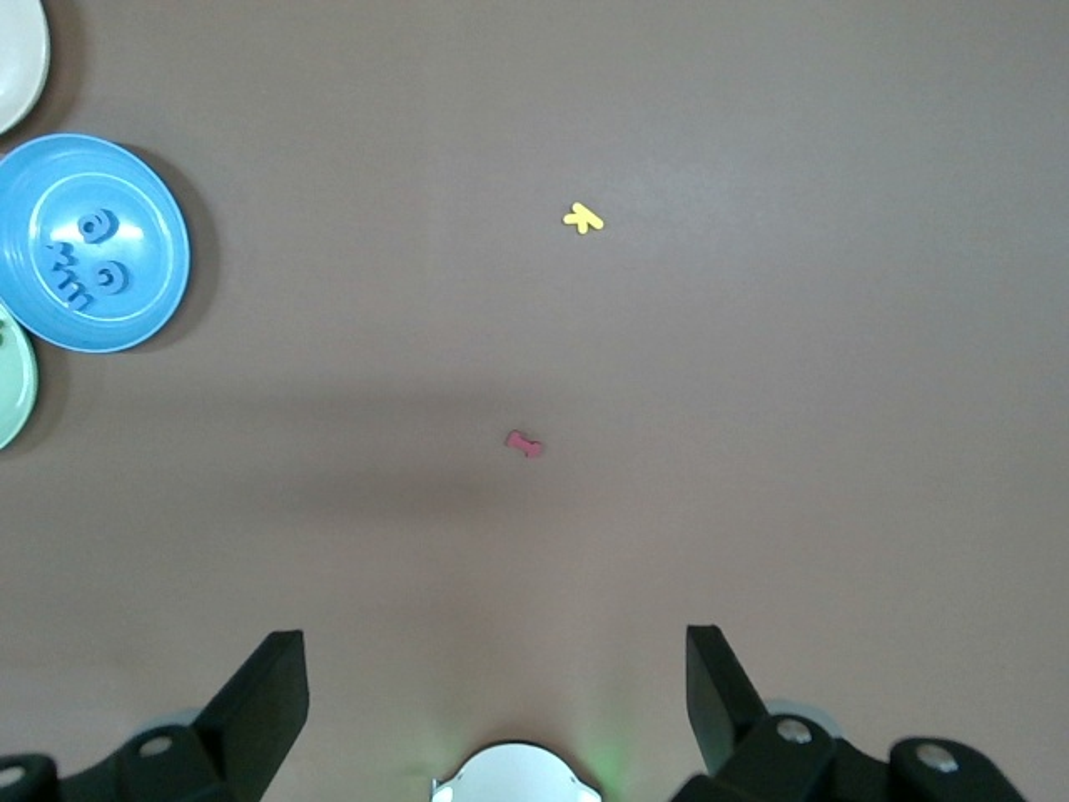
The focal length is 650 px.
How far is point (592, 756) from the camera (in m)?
0.717
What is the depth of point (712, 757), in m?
0.126
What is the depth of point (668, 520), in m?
0.663
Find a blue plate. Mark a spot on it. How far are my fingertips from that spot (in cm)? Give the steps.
Where the fingertips would meet: at (495, 639), depth ≈ 16.4 cm
Blue plate: at (94, 241), depth ≈ 61.2 cm
Ahead = object depth - fingertip depth = 61.2 - 16.4 = 44.8 cm
Right of the fingertips ≈ -41.4 cm
Down from the fingertips ≈ -21.5 cm
Distance = √(ahead² + right² + down²) = √(44.8² + (-41.4)² + (-21.5)²) = 64.7 cm
